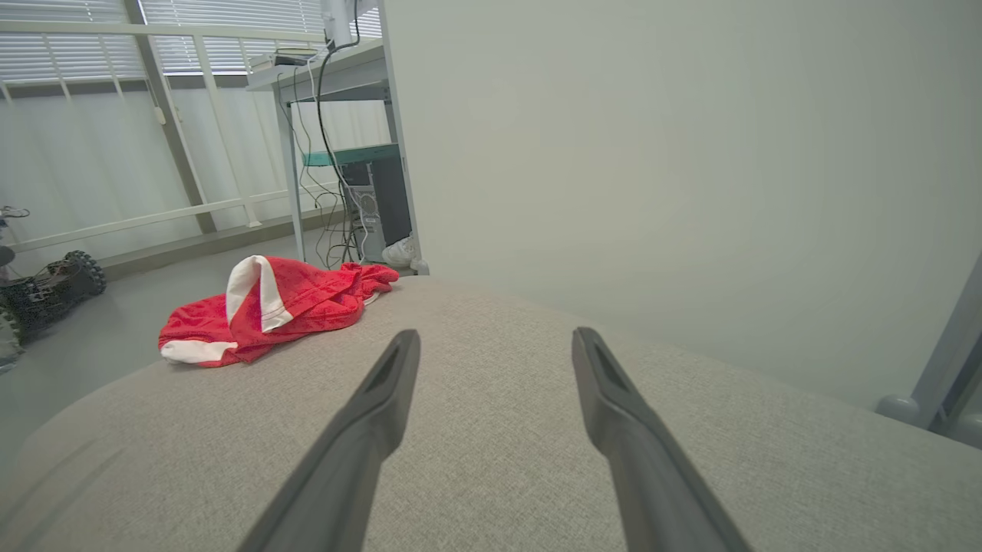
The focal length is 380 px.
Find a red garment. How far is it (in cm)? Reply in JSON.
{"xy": [288, 300], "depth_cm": 38.0}
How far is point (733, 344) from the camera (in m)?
0.547
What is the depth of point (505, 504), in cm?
20.0
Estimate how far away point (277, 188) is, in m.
2.261
